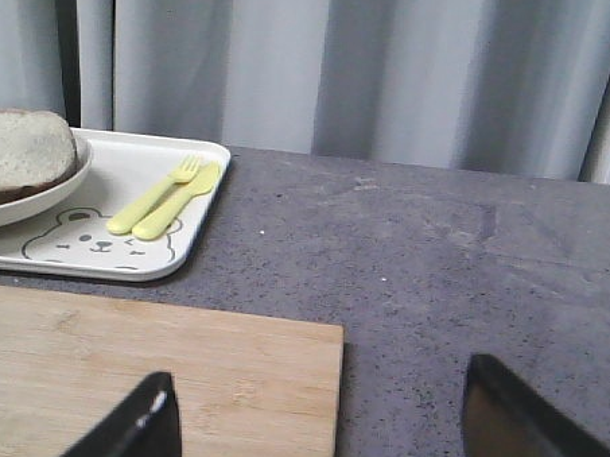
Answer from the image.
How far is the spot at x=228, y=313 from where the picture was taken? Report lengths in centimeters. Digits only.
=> 43.4
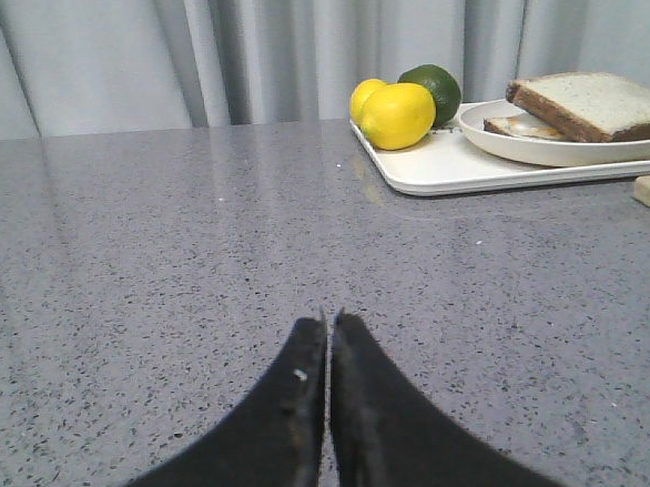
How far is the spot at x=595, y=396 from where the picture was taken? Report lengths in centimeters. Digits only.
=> 21.7
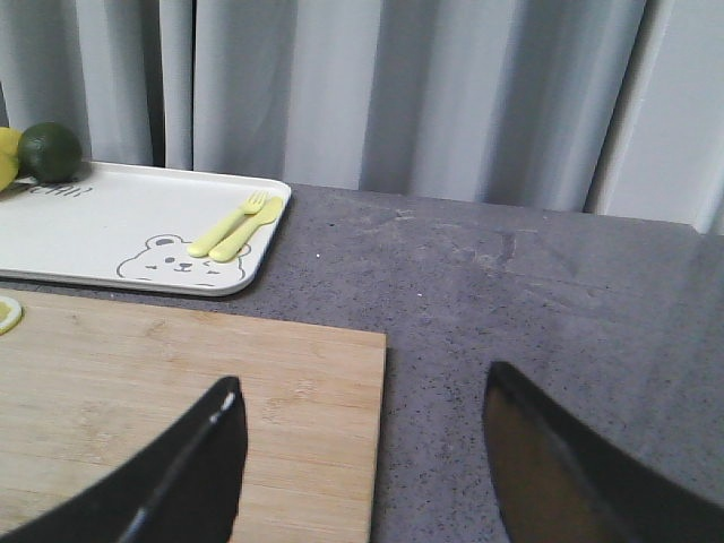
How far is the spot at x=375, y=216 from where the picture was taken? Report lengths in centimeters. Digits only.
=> 66.8
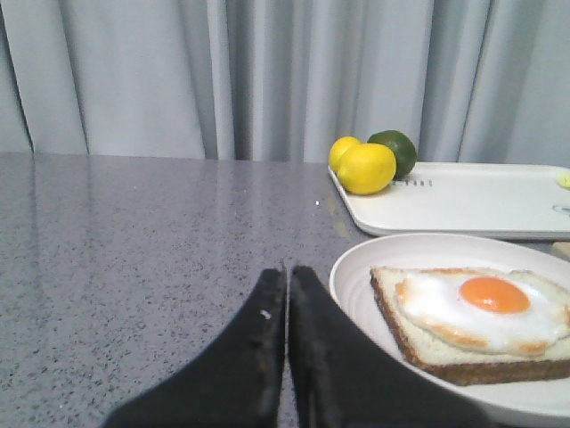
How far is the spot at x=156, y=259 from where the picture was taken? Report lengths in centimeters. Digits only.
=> 37.4
